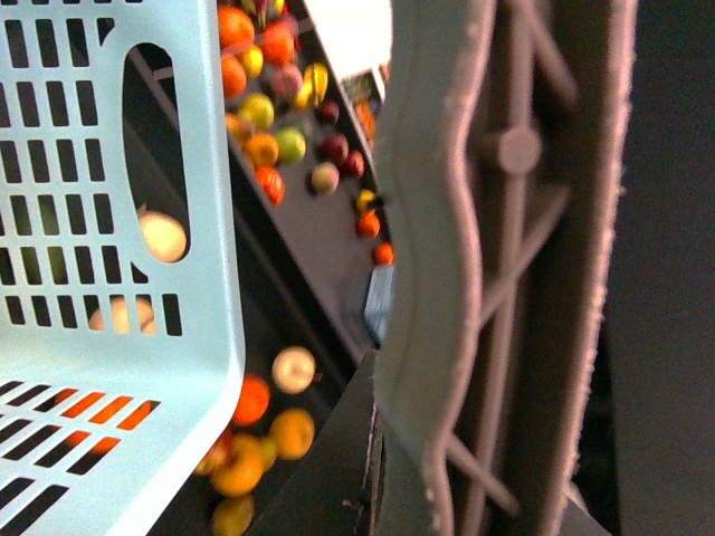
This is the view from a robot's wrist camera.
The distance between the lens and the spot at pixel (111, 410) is 22.7 cm.
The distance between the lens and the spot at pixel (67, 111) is 23.2 cm.
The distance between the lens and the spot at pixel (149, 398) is 23.3 cm.
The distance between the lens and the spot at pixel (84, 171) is 23.6 cm.
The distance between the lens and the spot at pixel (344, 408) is 7.9 cm.
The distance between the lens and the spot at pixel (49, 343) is 26.4 cm.
